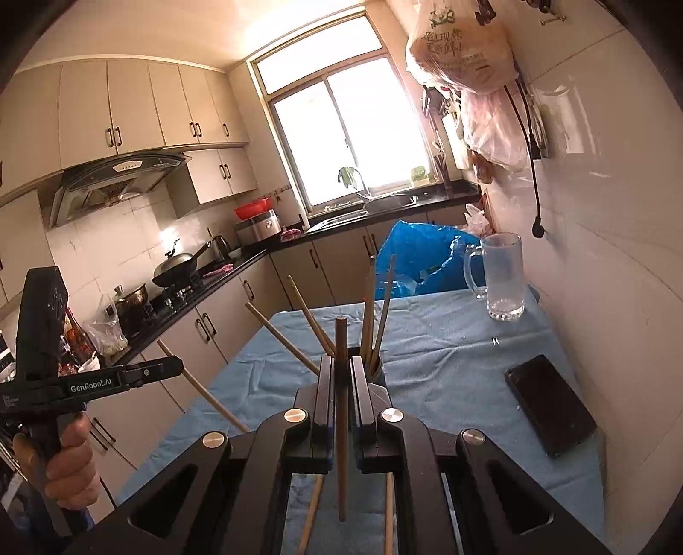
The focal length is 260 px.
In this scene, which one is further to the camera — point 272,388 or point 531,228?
point 531,228

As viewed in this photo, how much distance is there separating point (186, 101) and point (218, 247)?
121.2 cm

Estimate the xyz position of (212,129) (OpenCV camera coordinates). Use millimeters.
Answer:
(-949, -1269, 1550)

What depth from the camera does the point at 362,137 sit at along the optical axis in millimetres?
1815

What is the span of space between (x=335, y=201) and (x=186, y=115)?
4.699ft

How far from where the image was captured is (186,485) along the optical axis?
0.160 ft

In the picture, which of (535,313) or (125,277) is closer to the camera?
(535,313)

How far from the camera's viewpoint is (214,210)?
2.02m

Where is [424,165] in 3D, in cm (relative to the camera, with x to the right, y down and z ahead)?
(68.0, -100.2, 176.8)

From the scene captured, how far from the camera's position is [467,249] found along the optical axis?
1.478ft

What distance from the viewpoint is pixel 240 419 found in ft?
1.36

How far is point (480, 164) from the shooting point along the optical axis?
826 mm

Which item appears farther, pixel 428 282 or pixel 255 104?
pixel 255 104

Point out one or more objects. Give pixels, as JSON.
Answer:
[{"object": "glass mug", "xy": [502, 278]}, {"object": "black phone", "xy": [551, 406]}]

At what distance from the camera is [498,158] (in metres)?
0.50

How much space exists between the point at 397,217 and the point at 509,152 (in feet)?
3.18

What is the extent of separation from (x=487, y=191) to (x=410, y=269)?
2.136ft

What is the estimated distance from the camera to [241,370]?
0.56 metres
